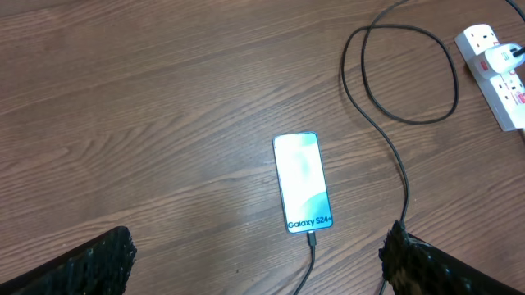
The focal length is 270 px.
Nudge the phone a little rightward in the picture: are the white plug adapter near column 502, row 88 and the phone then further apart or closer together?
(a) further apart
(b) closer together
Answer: b
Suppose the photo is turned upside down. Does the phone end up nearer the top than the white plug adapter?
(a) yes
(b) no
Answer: a
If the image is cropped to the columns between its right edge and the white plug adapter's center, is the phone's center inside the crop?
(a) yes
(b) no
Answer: b
